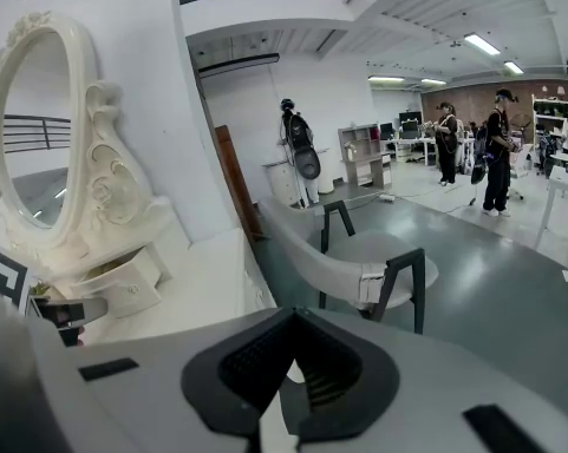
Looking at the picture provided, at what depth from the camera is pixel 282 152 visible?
2.984 m

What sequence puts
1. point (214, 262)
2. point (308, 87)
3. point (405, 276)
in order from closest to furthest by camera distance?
1. point (214, 262)
2. point (405, 276)
3. point (308, 87)

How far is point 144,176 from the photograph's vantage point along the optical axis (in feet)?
1.034

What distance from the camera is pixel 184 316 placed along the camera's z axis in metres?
0.200

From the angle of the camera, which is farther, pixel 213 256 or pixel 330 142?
pixel 330 142

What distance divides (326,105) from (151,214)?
11.547 ft

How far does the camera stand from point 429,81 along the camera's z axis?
3.334 meters

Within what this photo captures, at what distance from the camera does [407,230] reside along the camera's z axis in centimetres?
155.7

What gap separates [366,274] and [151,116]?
22.65 inches

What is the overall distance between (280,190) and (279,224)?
97.95 inches

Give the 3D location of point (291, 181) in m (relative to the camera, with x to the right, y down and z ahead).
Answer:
(0.111, -0.731, 2.798)

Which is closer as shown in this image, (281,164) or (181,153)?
(181,153)

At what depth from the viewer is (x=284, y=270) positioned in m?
1.517

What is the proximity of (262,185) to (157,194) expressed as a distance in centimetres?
284.2

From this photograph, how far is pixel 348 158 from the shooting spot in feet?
10.621

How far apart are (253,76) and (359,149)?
7.927ft

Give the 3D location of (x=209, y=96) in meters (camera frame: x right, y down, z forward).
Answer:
(-1.228, -2.109, 2.396)

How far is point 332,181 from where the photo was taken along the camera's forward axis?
3.137 metres

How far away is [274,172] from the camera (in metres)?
2.739

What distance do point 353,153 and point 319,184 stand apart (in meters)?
1.048

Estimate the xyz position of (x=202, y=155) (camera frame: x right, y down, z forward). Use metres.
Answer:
(-0.175, -0.152, 0.348)

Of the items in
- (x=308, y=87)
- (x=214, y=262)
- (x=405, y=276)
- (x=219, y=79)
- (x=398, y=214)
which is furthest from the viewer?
(x=308, y=87)
